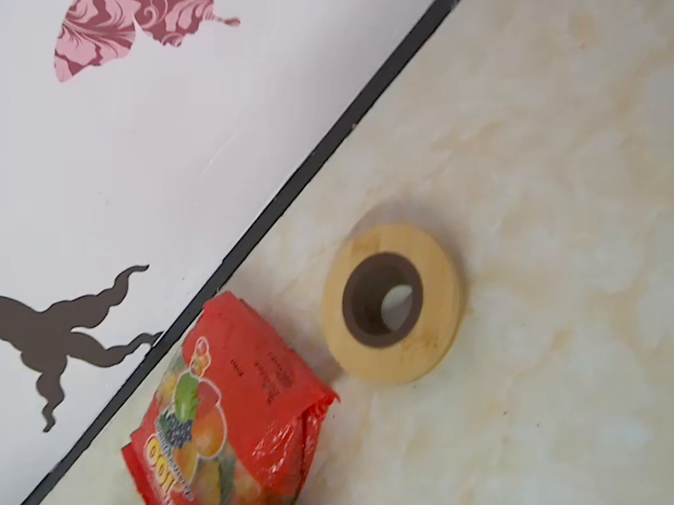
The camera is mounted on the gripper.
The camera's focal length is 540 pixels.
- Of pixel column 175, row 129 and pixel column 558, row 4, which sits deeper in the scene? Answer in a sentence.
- Of pixel column 175, row 129 and pixel column 558, row 4, the more remote from the camera is pixel column 175, row 129.
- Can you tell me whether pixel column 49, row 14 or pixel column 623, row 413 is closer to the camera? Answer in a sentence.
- Comparing pixel column 49, row 14 and pixel column 623, row 413, the smaller distance from the camera belongs to pixel column 623, row 413.
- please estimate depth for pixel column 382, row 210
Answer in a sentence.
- Pixel column 382, row 210 lies at roughly 16.3in from the camera.
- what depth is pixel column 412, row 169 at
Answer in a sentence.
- The camera sees pixel column 412, row 169 at a depth of 16.1in.
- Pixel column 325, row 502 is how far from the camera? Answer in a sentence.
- In camera coordinates, pixel column 325, row 502 has a depth of 14.8in.
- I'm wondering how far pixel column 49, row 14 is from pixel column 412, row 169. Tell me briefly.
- Straight-line distance, pixel column 412, row 169 to pixel column 49, row 14: 10.9in.
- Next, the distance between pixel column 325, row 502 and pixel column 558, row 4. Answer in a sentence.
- Pixel column 558, row 4 lies at a distance from pixel column 325, row 502 of about 13.6in.
